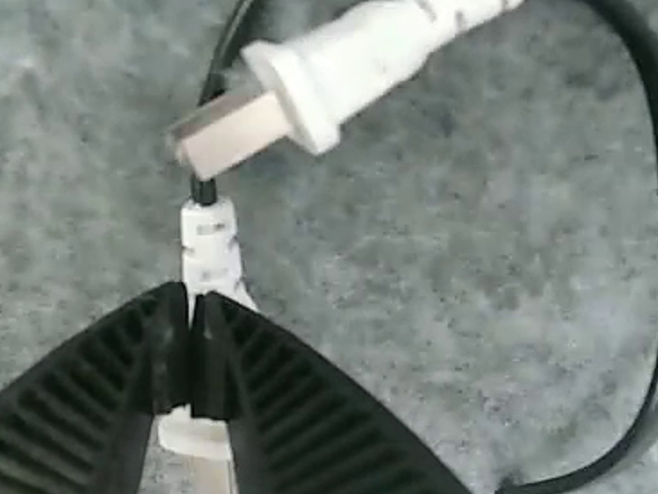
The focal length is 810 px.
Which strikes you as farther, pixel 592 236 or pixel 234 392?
pixel 592 236

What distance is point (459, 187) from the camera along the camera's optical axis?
13.7 cm

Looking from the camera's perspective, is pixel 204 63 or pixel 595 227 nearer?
pixel 204 63

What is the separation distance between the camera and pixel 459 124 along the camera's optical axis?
0.131 metres

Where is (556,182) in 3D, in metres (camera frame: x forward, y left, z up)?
(0.138, -0.038, 0.011)

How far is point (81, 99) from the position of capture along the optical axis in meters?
0.122

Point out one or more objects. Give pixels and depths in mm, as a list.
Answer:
- small white plug (209,247): 133 mm

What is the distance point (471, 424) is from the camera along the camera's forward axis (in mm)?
161

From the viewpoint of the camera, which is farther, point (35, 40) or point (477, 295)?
point (477, 295)

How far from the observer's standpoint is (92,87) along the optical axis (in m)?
0.121

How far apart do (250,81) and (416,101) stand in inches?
1.16

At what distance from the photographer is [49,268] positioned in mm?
135

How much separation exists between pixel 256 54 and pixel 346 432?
50 millimetres

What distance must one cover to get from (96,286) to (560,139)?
8.1 cm

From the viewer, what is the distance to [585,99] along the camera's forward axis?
0.132m

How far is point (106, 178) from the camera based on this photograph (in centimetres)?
12.9

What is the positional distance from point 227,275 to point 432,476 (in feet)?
0.183

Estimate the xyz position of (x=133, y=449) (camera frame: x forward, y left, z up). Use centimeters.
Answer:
(10.6, 2.5, -2.6)
